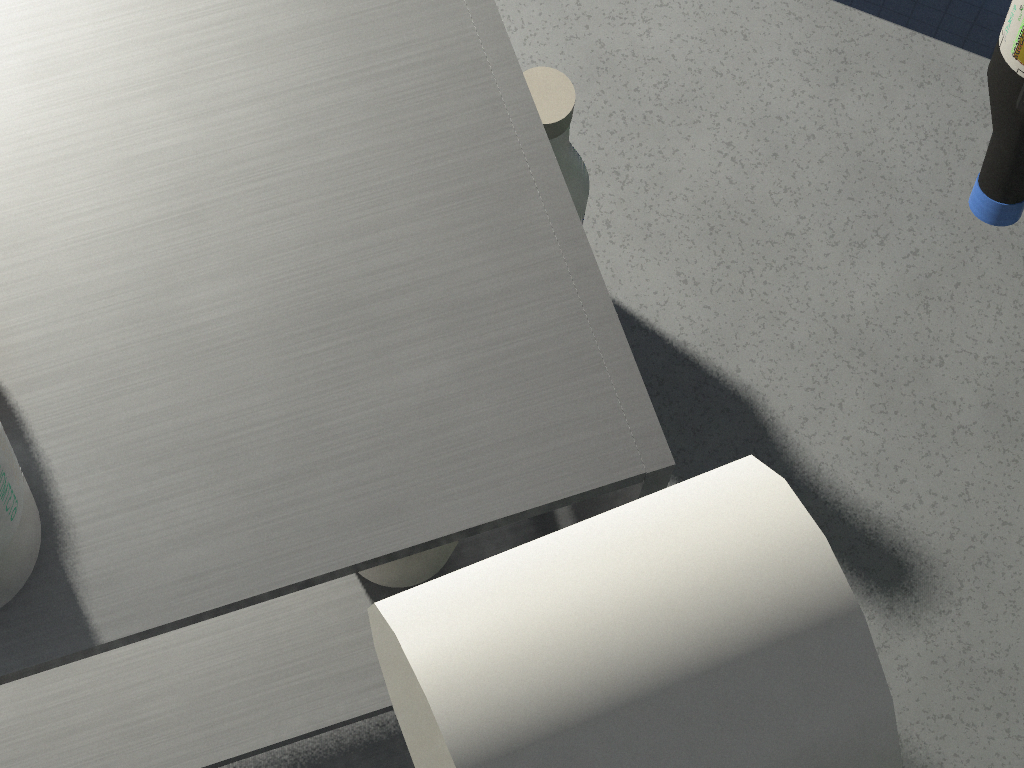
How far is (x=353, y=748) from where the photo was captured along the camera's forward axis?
117.1 cm

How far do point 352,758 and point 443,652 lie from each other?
2.194 feet

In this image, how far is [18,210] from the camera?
2.561ft

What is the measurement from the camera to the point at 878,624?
48.09 inches

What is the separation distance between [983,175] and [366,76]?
0.534 metres

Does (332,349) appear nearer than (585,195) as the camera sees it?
Yes

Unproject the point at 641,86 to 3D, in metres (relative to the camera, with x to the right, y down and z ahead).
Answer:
(0.075, -0.173, 1.329)

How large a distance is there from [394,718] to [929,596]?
0.295 m

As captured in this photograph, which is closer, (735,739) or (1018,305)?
(735,739)

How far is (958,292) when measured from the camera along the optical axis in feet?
4.245

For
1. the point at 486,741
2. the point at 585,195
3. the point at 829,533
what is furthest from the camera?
the point at 829,533

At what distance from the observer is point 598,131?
1317 mm

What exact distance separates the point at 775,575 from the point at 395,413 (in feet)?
0.857

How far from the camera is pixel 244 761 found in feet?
3.824

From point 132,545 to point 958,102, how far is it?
29.18 inches

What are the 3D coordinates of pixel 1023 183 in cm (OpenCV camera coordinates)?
(27.5, -10.8, 123.2)

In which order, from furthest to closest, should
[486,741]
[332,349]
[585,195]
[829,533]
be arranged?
[829,533], [585,195], [332,349], [486,741]

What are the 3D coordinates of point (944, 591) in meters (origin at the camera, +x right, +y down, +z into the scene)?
(0.232, 0.111, 1.230)

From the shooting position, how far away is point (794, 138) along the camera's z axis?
132.3 centimetres

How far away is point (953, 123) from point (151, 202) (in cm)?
67.3

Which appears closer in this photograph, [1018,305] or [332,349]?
[332,349]

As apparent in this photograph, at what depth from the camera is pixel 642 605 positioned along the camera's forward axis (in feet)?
1.704

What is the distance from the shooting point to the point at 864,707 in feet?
1.711
